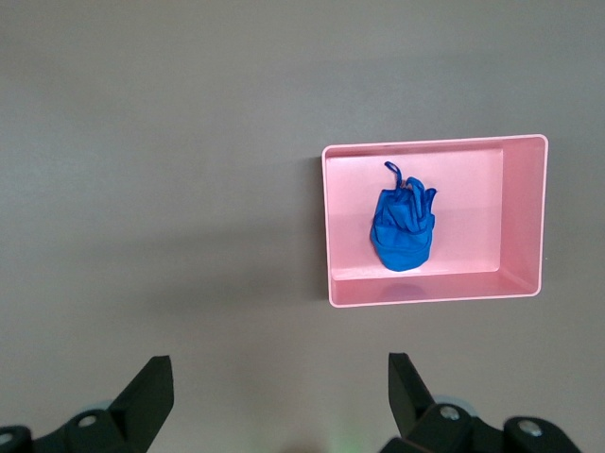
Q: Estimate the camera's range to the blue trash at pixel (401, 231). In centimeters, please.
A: 61.2
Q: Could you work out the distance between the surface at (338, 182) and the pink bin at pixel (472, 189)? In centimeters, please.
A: 22.8
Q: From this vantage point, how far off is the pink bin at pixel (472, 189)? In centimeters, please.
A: 62.2
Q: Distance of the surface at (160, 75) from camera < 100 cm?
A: Yep
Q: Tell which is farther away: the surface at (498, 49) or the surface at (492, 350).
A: surface at (492, 350)
